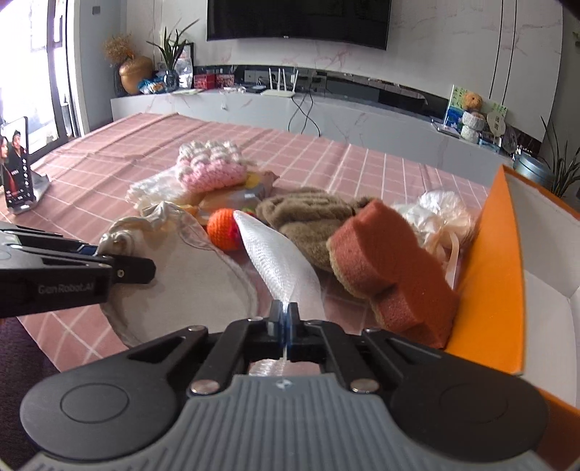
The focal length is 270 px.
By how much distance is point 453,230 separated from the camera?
9.93 inches

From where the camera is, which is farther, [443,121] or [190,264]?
[443,121]

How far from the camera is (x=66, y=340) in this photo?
168 mm

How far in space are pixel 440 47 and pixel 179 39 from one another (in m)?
1.90

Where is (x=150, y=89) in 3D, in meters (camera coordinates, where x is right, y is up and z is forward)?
(-1.088, 1.252, 1.736)

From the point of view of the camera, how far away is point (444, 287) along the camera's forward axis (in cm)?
19.3

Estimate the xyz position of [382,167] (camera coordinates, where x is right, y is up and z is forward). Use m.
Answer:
(0.177, 0.140, 0.462)

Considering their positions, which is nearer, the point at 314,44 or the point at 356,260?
the point at 356,260

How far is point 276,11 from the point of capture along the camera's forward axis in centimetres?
121.9

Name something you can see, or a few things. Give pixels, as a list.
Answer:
- white mesh sheet (279,259)

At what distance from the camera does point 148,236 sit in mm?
184

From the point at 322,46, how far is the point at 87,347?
1.84m

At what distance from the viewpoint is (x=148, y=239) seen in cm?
18.4

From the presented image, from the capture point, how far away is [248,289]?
0.629ft

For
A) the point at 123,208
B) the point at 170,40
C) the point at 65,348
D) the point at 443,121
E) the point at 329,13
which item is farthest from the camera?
the point at 170,40

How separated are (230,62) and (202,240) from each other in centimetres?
197.7

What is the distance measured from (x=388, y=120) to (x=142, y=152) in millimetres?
1278

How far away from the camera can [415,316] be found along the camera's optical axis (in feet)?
0.54
